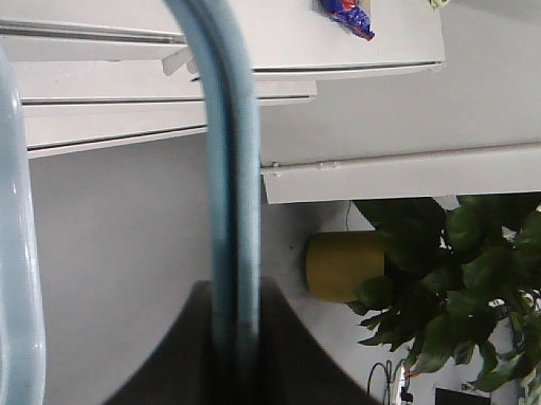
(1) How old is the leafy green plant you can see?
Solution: I can't tell its age.
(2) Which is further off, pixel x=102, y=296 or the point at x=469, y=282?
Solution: The point at x=469, y=282.
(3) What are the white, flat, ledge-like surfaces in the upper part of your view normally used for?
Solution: Holding or displaying things.
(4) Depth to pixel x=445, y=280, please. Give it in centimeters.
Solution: 164 centimetres.
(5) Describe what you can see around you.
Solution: A pale blue curved band runs down the middle of my view, turning dark towards the bottom, with another pale blue edge on the left. Behind it are white, shelf-like surfaces with a small, colourful item near the top, above a plain grey area. On the right there are dark green leaves and a yellowish-brown object.
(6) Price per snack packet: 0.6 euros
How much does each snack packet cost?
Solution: Each snack packet costs 0.6 euros.
